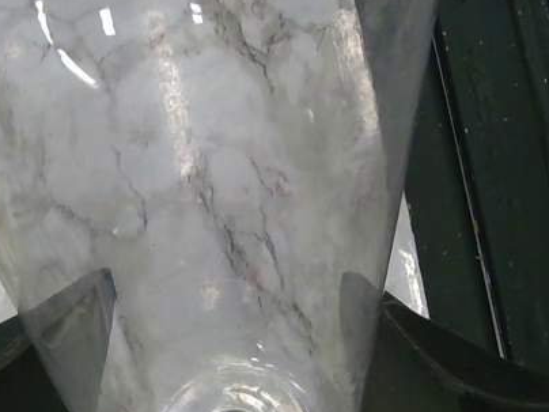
Input: Compute the depth of pixel (359, 6) in camera coordinates.
Output: About 31.0 centimeters
Input: How far does the camera sit from pixel (470, 123)?
Output: About 30.4 centimeters
Input: Estimate depth: pixel (485, 317).
Output: About 29.7 centimeters
Input: how far away is pixel (428, 33) from the camera in this shot
Output: About 31.0 centimeters
Input: Guess how far pixel (487, 189) is from the lens.
Output: About 30.1 centimeters
Input: How distant is pixel (417, 241) from pixel (359, 6)?
Output: About 13.9 centimeters
Input: Please report the distance between the lens and pixel (514, 333).
Output: About 29.5 centimeters
Input: Length of the straight line joining pixel (487, 189) and pixel (470, 123)?
Output: About 3.8 centimeters
